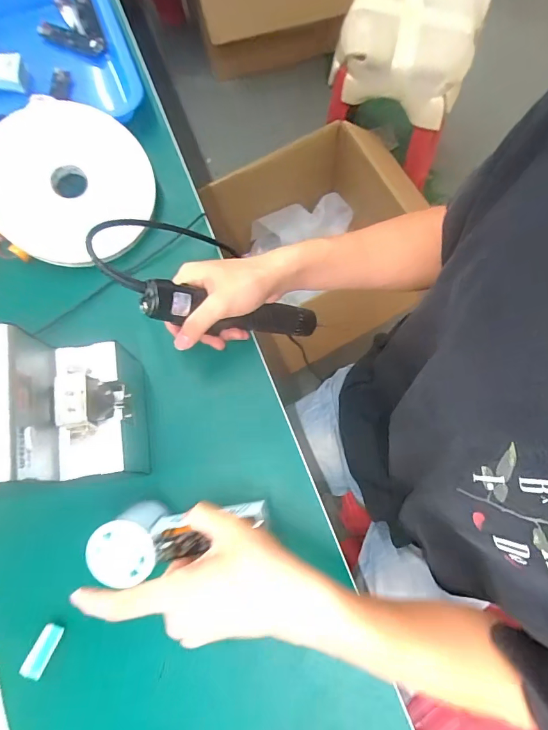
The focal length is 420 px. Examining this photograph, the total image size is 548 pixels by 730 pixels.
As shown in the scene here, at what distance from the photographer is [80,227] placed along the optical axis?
50.6 centimetres

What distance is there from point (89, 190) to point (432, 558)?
22.07 inches

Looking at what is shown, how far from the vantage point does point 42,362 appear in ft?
1.30

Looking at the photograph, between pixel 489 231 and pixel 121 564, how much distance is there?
39.0 cm

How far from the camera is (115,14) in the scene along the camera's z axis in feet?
1.90

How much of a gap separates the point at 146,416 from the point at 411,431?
0.905 feet

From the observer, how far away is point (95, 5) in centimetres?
58.9

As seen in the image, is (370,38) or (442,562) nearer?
(442,562)

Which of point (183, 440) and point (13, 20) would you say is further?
point (13, 20)

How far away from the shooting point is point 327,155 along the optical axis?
1.11 meters

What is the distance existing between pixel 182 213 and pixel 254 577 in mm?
429

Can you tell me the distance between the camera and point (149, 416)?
45.2 cm

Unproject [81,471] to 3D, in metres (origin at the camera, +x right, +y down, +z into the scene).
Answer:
(-0.165, 0.093, 0.364)

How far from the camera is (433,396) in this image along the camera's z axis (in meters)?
0.35

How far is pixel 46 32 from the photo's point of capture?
0.59m

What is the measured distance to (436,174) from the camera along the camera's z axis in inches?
53.89

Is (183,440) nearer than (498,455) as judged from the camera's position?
No

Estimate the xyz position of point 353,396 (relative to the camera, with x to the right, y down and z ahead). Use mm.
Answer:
(111, 46, 570)

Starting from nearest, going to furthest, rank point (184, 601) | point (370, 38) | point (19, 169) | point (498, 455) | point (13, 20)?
point (498, 455)
point (184, 601)
point (19, 169)
point (13, 20)
point (370, 38)

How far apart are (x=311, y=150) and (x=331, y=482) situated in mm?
846

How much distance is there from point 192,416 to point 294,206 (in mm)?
927

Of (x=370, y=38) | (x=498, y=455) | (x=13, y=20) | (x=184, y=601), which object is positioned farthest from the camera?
(x=370, y=38)

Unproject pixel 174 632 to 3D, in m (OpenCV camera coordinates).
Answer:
(-0.070, 0.190, 0.288)
